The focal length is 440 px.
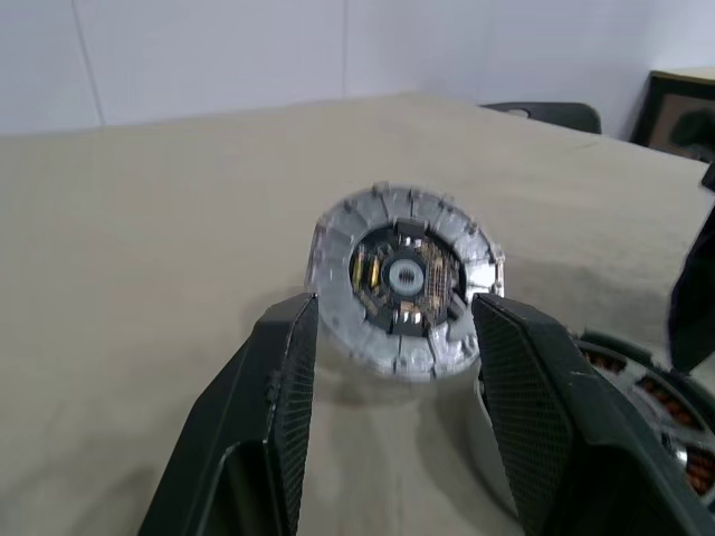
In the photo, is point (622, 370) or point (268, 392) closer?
point (268, 392)

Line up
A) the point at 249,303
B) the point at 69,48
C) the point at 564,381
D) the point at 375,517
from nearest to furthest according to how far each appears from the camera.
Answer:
the point at 564,381 → the point at 375,517 → the point at 249,303 → the point at 69,48

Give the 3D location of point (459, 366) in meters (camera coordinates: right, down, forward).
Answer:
(0.038, 0.035, 0.160)

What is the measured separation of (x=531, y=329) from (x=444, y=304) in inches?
3.23

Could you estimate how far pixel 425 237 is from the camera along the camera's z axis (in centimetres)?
16.0

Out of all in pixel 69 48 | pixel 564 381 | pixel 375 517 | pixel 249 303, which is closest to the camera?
pixel 564 381

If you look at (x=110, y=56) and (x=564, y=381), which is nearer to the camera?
(x=564, y=381)

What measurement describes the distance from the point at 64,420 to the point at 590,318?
0.26 metres

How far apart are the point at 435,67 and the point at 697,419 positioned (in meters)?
0.81

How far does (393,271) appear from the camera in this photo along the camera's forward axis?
15.8cm

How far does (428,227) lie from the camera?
0.16 m

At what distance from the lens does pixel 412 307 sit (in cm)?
15.8

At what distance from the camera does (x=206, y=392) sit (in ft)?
0.23

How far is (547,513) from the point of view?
66mm

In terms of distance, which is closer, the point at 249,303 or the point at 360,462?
the point at 360,462

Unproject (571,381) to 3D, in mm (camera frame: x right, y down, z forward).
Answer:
(32, 17, 65)

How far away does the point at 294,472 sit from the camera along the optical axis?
0.241ft

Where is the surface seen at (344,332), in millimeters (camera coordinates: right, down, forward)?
(-4, 22, 157)

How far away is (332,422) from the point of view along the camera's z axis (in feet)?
0.58

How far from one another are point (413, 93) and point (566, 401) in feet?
2.83

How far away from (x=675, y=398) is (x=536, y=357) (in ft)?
0.45

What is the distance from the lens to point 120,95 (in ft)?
1.71

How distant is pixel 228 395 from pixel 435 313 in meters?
0.10
